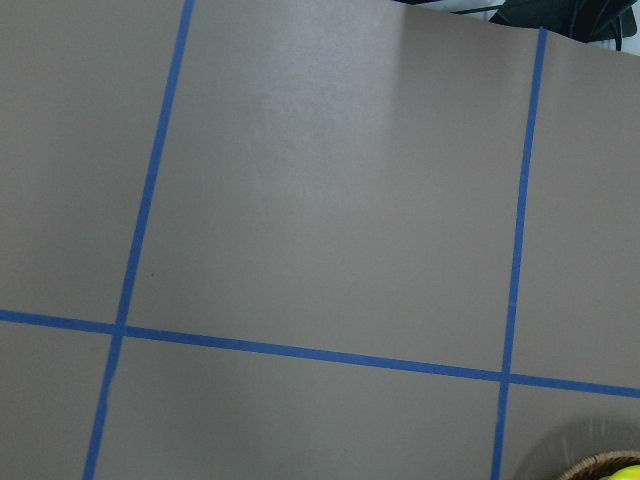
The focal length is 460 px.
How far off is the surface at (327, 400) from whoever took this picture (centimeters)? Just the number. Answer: 46.8
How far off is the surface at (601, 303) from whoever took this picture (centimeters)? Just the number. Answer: 51.8
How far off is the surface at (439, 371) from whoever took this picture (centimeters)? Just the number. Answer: 48.6
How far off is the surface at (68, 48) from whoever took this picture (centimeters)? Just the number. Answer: 46.3
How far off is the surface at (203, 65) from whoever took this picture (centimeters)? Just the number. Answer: 48.0
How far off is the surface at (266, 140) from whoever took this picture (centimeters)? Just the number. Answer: 48.2
